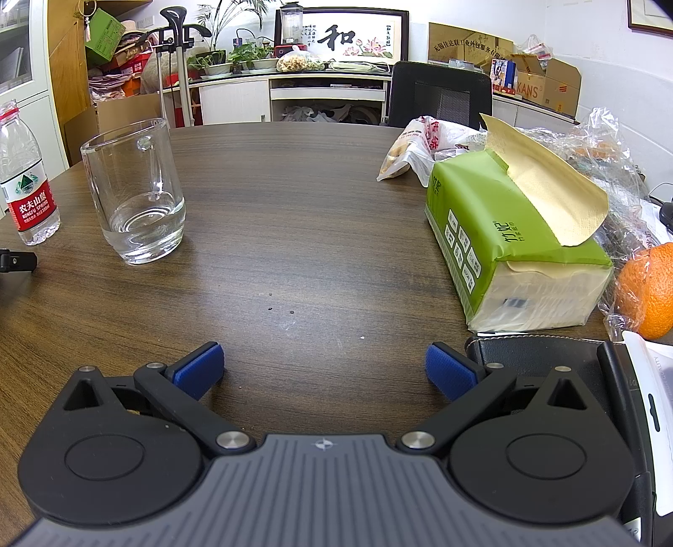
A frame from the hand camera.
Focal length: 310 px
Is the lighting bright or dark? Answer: Bright
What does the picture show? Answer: A robot gripper with blue-padded fingers is open over a brown wooden table holding a glass mug, a bottle and a green package.
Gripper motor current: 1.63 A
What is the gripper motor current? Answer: It is 1.63 A.
How far does the camera sit from the black chair located at [439, 98]? (Unit: centimetres) Answer: 110.9cm.
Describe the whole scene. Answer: A dark gripper faces a brown wooden table with a clear mug, a plastic bottle, a green package and an orange fruit in plastic wrap. Behind the table are a black chair, a white cabinet with potted plants, cardboard boxes and a framed piece of calligraphy.
Distance of the mug located at [134, 194] from the lens? (Unit: centimetres) Answer: 18.0cm.
